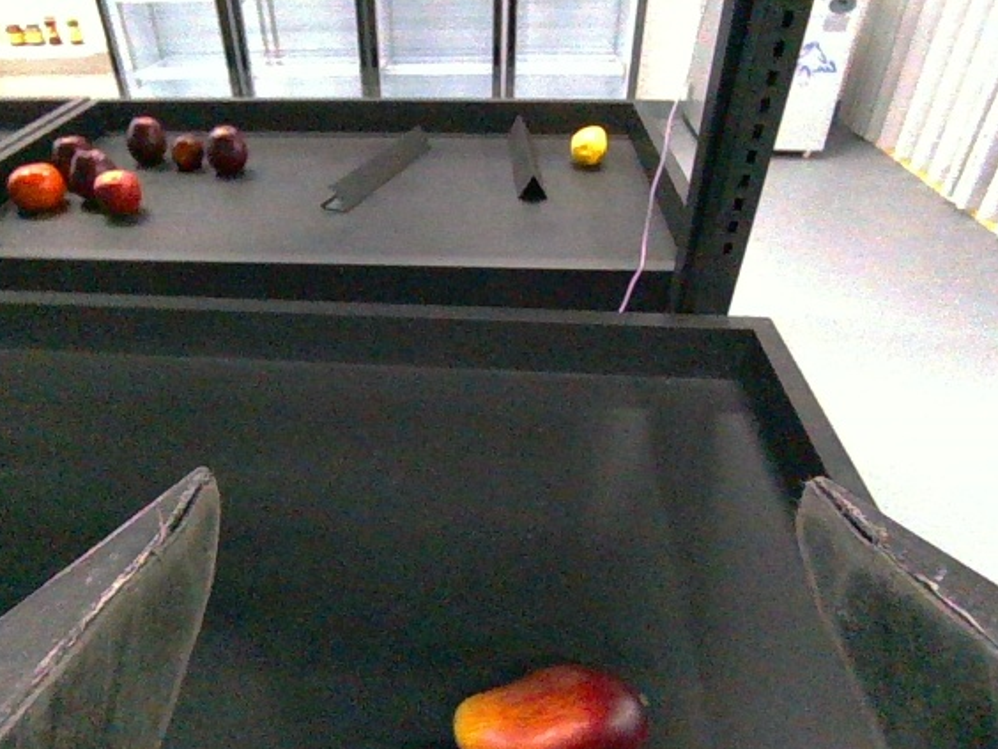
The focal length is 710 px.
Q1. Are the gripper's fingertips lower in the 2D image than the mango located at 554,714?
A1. no

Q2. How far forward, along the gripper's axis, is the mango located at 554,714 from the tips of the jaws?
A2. 18.5 cm

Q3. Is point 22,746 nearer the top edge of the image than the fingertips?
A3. no

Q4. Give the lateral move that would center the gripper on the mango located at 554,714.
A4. 5.7 cm to the right

